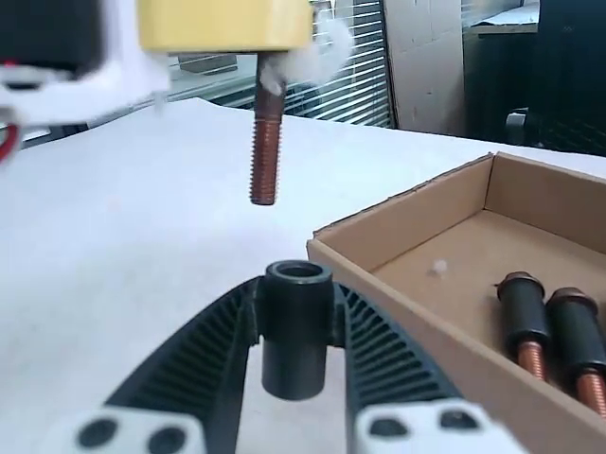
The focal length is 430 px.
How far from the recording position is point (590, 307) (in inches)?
7.51

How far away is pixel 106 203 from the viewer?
0.418m

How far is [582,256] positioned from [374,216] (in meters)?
0.121

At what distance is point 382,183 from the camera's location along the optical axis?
1.190ft

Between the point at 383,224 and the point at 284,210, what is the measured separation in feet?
0.394

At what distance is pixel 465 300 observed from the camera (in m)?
0.227

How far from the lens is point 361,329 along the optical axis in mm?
100

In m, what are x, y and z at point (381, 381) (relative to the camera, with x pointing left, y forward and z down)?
(-0.016, 0.085, 0.032)

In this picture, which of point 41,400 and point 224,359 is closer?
point 224,359

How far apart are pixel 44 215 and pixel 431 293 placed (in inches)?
14.50

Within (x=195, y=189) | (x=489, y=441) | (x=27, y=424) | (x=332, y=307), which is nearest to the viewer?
(x=489, y=441)

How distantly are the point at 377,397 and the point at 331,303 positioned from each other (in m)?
0.038

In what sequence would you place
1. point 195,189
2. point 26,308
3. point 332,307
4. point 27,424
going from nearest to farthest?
point 332,307, point 27,424, point 26,308, point 195,189

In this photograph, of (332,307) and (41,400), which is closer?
(332,307)

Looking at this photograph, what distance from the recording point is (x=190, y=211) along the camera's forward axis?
0.372 meters

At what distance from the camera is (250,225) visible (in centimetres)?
33.5

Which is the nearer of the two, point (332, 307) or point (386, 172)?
point (332, 307)

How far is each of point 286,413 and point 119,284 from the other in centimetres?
16.1

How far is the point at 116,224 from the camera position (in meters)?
0.374

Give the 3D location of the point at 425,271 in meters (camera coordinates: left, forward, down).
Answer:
(-0.075, 0.251, 0.030)

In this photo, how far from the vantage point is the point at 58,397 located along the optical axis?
0.216 m

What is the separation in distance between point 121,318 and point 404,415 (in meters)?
0.228

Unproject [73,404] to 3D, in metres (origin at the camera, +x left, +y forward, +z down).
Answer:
(0.109, 0.209, 0.089)
